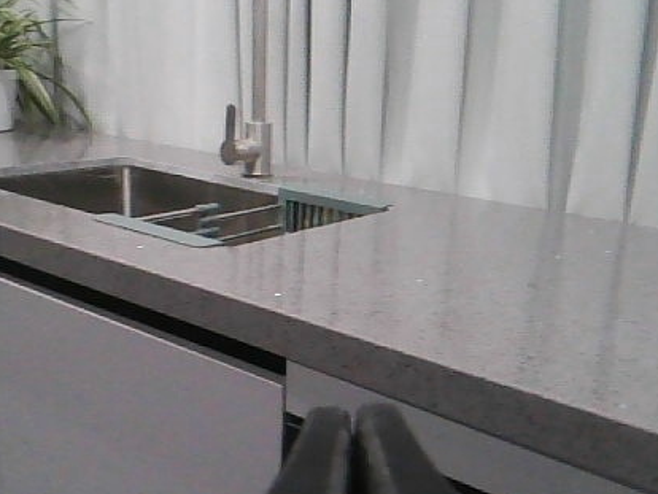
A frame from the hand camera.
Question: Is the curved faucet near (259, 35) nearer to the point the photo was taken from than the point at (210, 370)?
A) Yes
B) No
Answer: B

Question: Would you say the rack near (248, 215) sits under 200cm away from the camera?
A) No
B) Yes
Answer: B

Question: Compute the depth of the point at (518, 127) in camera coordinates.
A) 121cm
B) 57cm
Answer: A

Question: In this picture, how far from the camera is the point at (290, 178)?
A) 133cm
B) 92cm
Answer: A

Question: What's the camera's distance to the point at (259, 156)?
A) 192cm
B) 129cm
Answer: B

